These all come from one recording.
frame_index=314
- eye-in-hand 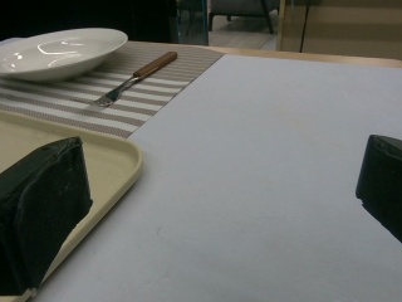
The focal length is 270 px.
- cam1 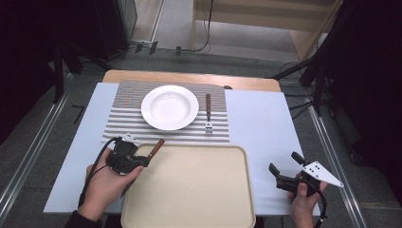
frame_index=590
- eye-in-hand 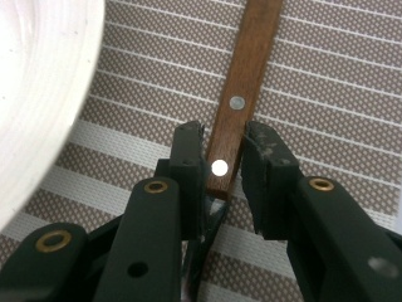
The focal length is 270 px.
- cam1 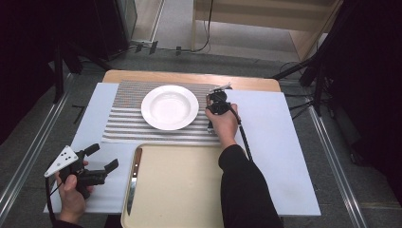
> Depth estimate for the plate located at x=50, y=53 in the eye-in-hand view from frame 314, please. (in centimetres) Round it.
approximately 46 cm
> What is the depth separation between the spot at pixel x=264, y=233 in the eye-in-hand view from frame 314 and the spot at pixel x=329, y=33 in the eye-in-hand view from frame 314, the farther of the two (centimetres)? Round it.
approximately 115 cm
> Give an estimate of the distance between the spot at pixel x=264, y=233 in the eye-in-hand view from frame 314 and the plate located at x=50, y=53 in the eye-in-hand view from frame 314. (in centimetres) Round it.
approximately 47 cm
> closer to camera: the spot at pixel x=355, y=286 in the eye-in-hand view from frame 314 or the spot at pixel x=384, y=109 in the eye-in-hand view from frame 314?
the spot at pixel x=355, y=286 in the eye-in-hand view from frame 314
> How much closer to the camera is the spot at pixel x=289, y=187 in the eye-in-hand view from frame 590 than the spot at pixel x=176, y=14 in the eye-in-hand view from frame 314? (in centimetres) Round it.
147 cm
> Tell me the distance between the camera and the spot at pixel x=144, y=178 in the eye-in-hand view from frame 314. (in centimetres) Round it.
approximately 21 cm
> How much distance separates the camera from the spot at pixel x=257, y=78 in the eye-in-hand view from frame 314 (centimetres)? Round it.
approximately 36 cm
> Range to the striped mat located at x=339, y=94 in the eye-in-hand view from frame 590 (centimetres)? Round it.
approximately 12 cm
